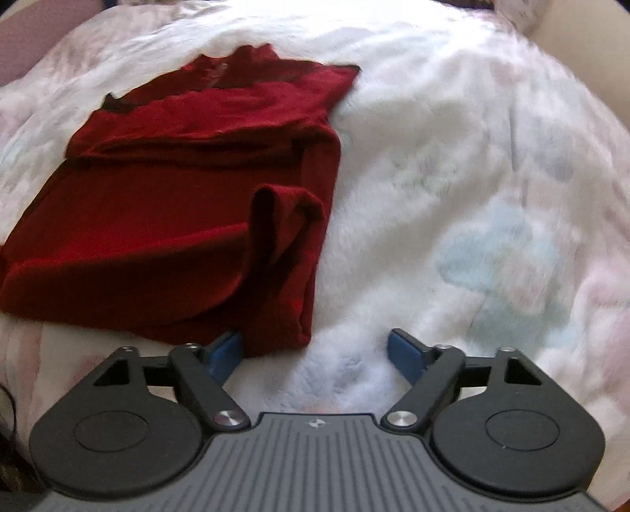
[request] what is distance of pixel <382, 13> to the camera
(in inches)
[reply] Roughly 25.3 inches.
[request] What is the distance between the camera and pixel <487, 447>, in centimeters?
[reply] Roughly 4.2 centimeters.
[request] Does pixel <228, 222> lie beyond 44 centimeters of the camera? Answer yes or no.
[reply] No.
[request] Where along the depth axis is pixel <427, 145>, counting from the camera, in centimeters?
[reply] Roughly 25.5 centimeters.
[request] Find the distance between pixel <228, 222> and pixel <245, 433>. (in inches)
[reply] Roughly 7.4 inches.
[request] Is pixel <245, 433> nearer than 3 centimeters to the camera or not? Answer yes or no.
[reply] No.
